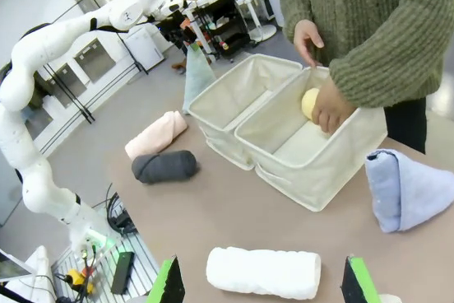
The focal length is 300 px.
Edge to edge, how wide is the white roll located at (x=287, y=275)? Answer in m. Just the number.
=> 0.081
